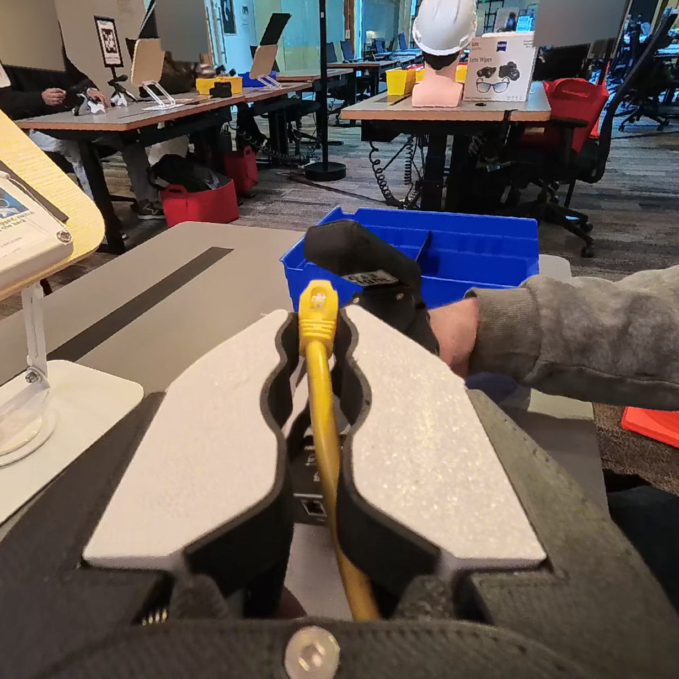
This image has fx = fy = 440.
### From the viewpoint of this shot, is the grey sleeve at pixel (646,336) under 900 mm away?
Yes

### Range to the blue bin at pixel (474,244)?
About 25.4 in

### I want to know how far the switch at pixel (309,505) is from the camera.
About 11.9 in

